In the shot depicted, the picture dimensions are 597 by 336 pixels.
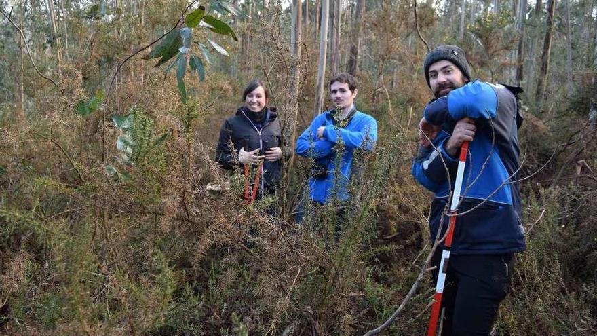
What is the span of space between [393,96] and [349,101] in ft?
12.0

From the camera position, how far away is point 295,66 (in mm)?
3135

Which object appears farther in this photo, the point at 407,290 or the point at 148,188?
the point at 407,290

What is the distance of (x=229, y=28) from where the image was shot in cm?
178

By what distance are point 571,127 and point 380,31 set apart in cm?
305

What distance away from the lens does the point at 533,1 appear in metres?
20.5

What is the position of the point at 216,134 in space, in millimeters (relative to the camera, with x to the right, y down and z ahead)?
(-1249, -518, 6629)

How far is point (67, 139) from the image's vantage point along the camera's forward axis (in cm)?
293

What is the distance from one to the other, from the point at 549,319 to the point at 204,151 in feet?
7.05

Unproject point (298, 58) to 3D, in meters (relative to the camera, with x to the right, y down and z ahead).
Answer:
(0.00, -0.80, 3.15)

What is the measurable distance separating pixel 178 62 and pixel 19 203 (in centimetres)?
190

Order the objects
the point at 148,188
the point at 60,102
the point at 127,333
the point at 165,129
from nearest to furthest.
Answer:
the point at 127,333 < the point at 148,188 < the point at 165,129 < the point at 60,102

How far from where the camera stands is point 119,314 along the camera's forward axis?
1562 mm

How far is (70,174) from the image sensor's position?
2.82 meters

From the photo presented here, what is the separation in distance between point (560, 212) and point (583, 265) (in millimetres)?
445

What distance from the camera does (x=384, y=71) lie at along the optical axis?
870 centimetres

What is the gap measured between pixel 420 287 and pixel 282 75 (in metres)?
1.75

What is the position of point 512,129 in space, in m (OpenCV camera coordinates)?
(1.05, -0.19, 2.13)

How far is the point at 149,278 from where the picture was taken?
7.00 ft

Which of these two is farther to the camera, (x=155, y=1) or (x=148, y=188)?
(x=155, y=1)

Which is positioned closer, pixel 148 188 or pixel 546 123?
pixel 148 188

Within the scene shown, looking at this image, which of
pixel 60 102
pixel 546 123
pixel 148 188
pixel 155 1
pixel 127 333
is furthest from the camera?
pixel 546 123

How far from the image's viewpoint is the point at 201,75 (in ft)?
5.90
